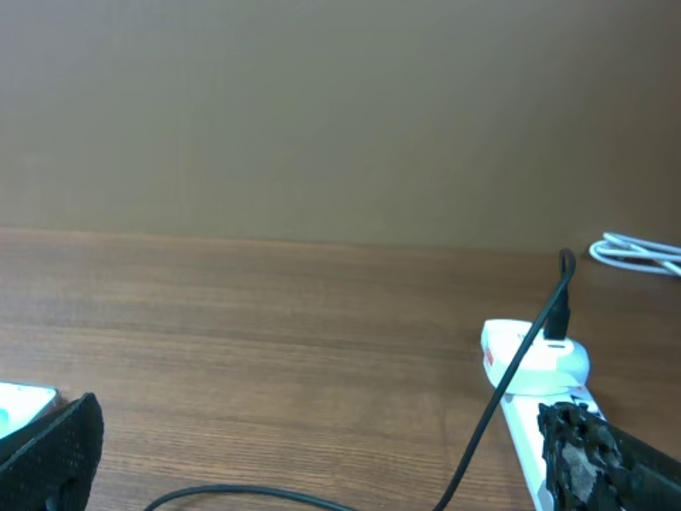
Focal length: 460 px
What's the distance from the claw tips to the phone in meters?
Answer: 0.354 m
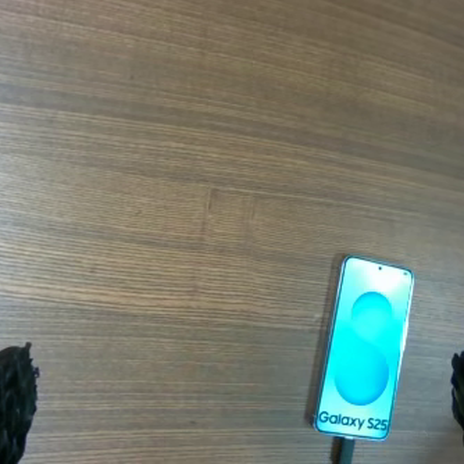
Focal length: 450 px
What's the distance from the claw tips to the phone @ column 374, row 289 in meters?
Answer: 0.314 m
